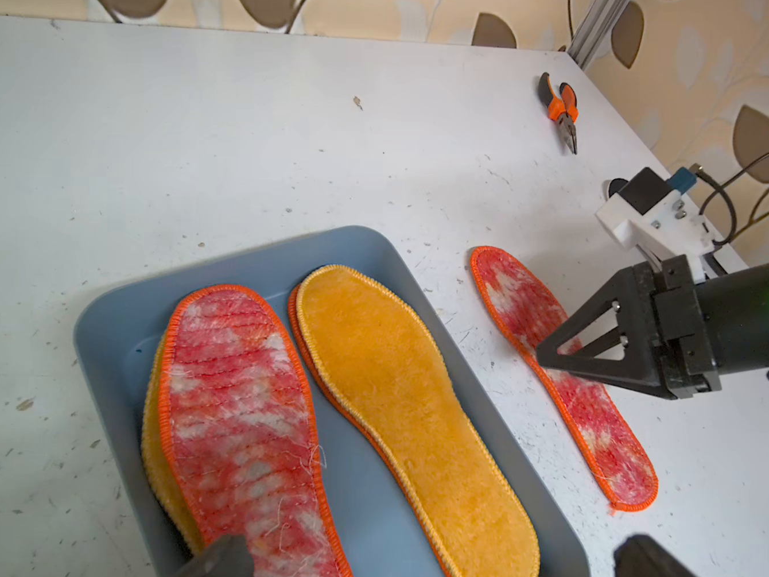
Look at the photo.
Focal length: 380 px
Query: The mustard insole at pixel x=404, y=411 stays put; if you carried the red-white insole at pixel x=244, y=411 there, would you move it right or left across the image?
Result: right
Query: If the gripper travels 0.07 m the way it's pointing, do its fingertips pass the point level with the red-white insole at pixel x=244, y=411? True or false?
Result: False.
